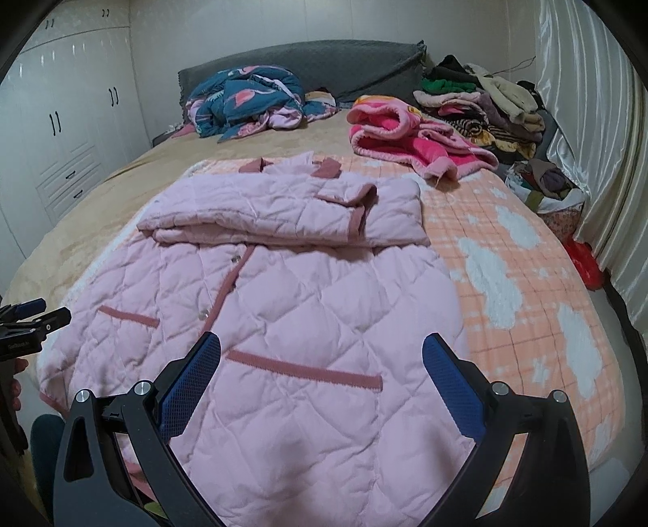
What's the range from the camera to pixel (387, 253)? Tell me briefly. Pixel (387, 253) appears at a camera distance of 30.1 centimeters.
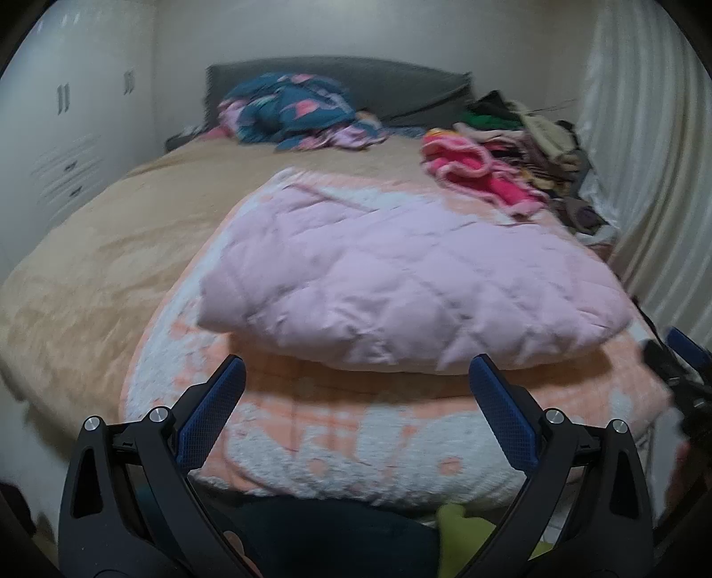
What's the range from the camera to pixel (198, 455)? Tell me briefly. Pixel (198, 455) appears at a camera distance of 6.5 centimeters.
